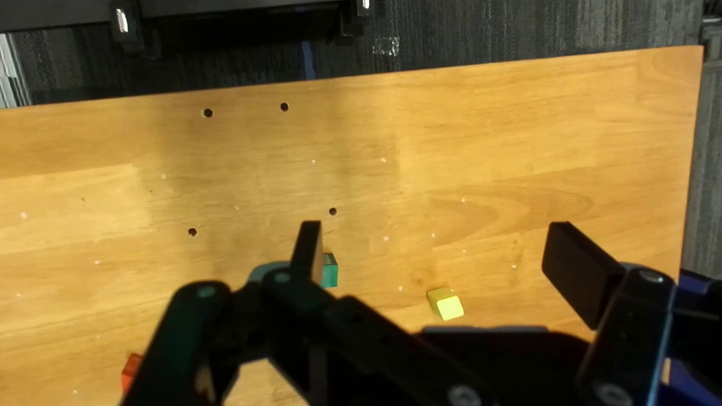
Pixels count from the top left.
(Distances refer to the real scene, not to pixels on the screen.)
[INFO] the spot at pixel (218,211)–the spot at pixel (122,295) distance: 0.143 m
[INFO] farthest of the spot at pixel (40,383) and the spot at pixel (241,73): The spot at pixel (241,73)
[INFO] the spot at pixel (344,186) distance from lens: 0.493 m
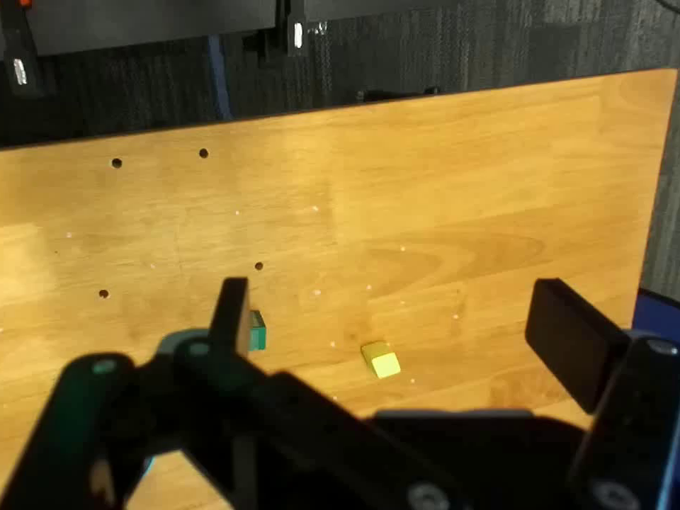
[INFO] the spot at pixel (491,176)–the spot at pixel (404,439) distance: 0.550 m
[INFO] farthest of the spot at pixel (427,154) and the spot at pixel (67,271): The spot at pixel (427,154)
[INFO] the spot at pixel (491,176) distance from lens: 0.603 m
